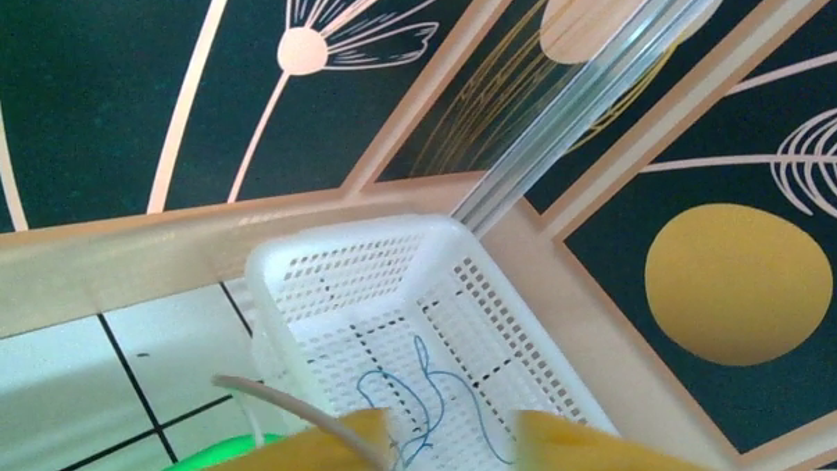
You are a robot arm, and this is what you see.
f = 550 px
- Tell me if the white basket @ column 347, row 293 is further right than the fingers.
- Nope.
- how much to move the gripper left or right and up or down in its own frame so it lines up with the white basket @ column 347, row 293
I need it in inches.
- Left: 3.6 in, then down: 8.1 in.
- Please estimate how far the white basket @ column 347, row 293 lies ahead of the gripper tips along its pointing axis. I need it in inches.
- Approx. 14.5 in.
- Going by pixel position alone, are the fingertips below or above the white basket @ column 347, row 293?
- Below.
